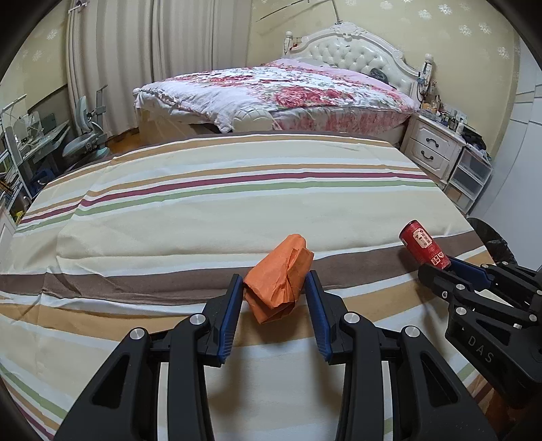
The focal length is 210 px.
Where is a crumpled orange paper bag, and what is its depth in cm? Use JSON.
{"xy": [279, 283], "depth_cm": 10.9}
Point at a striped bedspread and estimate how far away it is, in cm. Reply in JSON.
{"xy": [220, 203], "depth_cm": 20.3}
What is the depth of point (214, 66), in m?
2.122
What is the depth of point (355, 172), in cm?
26.0
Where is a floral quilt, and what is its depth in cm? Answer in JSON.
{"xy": [288, 91], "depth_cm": 59.6}
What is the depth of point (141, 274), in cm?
14.1
